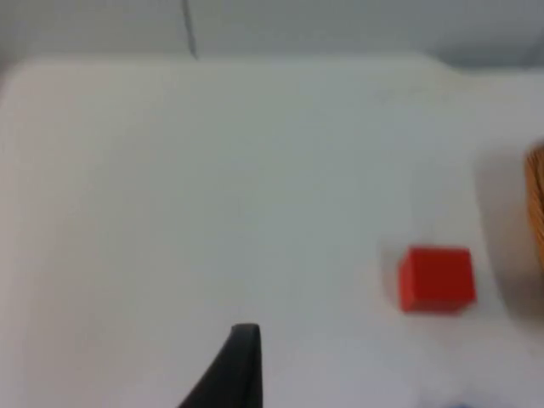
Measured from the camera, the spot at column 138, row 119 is 58.8 centimetres away.
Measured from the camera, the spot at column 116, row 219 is 51.8 centimetres away.
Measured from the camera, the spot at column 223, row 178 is 54.4 centimetres away.
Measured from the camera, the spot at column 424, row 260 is 44.0 centimetres away.
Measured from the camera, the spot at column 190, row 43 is 60.4 centimetres away.
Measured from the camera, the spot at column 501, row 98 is 60.1 centimetres away.
